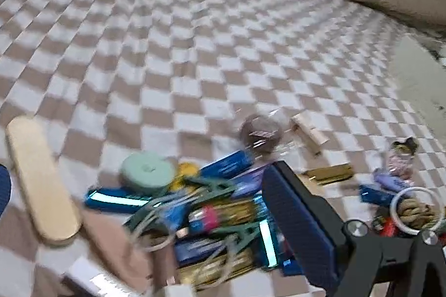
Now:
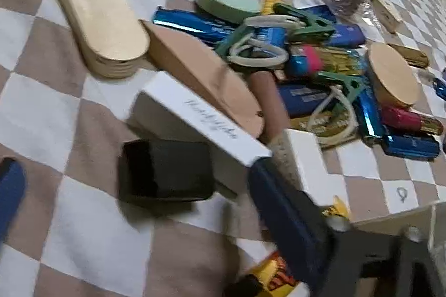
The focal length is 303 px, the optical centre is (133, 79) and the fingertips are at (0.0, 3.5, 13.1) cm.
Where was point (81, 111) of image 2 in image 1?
[36, 272]
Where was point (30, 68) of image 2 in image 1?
[2, 240]
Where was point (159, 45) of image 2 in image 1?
[87, 225]
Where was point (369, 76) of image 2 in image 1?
[271, 216]
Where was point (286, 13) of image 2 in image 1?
[191, 184]
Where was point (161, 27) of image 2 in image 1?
[90, 207]
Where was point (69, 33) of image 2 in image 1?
[26, 213]
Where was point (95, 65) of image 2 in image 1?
[44, 240]
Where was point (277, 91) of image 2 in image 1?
[172, 252]
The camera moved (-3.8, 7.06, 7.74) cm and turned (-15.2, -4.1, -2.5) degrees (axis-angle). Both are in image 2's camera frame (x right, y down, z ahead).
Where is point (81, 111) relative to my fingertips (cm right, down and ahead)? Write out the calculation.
In image 1: (36, 272)
Lens distortion: too large to triangulate
Depth ~ 13.9 cm
Right of the camera = (x - centre x) * depth / focal length = (81 - 133) * 13.9 / 303 = -2.4 cm
Down from the camera = (y - centre y) * depth / focal length = (111 - 79) * 13.9 / 303 = 1.5 cm
From the fingertips = (right, down, depth) - fingertips = (-2.4, 1.5, 13.9) - (0.0, 3.5, 13.1) = (-2.4, -2.0, 0.8) cm
Between the fingers? maybe
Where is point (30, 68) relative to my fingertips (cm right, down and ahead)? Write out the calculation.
In image 1: (2, 240)
Lens distortion: too large to triangulate
Depth ~ 14.8 cm
Right of the camera ~ -5.3 cm
Down from the camera ~ -0.6 cm
From the fingertips = (right, down, depth) - fingertips = (-5.3, -0.6, 14.8) - (0.0, 3.5, 13.1) = (-5.3, -4.1, 1.7) cm
Between the fingers? no
